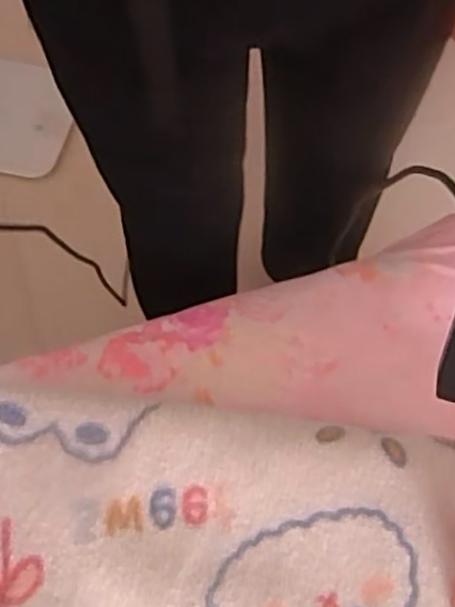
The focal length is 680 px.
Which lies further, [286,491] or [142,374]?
[142,374]

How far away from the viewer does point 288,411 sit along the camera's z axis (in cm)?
53.6

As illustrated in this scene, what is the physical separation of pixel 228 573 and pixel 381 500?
0.370ft

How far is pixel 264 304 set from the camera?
1.991 ft

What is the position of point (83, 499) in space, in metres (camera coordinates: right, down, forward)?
(-0.096, 0.133, 0.450)

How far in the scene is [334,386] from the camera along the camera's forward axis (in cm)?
55.6

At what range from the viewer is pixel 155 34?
0.414 meters

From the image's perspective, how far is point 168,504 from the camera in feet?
1.480

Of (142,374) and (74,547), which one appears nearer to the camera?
(74,547)

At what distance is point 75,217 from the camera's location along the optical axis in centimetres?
128.8

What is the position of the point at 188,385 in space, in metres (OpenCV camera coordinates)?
(-0.031, 0.070, 0.560)

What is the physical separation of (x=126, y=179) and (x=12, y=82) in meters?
0.781

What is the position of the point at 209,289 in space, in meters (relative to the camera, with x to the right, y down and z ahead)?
(-0.020, -0.014, 0.826)

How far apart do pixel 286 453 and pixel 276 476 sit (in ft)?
0.059

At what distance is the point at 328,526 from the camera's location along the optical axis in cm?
43.8

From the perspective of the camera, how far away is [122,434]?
0.480m

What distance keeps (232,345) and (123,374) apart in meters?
0.094

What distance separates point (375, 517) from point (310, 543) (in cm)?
4.7

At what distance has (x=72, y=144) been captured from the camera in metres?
1.308

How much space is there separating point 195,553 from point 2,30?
3.728ft
